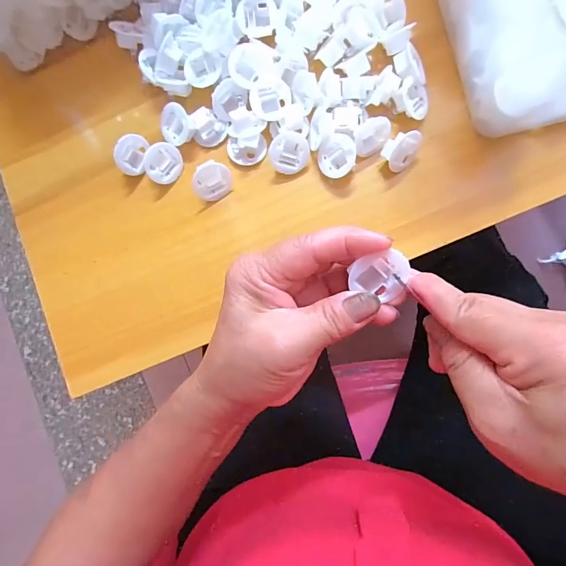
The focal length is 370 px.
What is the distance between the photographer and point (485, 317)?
17.1 centimetres

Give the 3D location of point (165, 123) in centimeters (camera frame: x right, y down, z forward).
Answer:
(-10.0, -13.5, 31.4)

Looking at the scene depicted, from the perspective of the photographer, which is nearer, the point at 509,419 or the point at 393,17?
the point at 509,419

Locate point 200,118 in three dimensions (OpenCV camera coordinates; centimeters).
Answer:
(-6.9, -13.7, 30.8)

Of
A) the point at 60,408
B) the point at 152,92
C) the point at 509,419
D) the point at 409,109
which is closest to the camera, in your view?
the point at 509,419

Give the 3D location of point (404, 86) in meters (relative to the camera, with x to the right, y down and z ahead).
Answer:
(0.094, -0.152, 0.284)

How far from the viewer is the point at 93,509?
236 millimetres

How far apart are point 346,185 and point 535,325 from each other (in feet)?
0.613

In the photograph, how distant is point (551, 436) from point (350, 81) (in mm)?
277

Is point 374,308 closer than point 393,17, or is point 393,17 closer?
point 374,308

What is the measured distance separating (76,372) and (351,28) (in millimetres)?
363

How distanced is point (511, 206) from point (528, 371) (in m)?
0.183

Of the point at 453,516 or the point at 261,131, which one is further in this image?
the point at 261,131

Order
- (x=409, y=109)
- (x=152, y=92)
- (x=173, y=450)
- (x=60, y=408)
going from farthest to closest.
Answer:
(x=60, y=408)
(x=152, y=92)
(x=409, y=109)
(x=173, y=450)

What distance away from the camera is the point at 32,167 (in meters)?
0.332

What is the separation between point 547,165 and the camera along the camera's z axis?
299mm

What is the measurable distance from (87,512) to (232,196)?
245 millimetres

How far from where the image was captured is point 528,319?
16.4 cm

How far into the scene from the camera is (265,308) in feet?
0.629

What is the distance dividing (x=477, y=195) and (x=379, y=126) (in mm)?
98

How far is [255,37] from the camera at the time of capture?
30.1 centimetres

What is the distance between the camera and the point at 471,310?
0.577 feet

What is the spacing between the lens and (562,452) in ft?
0.505
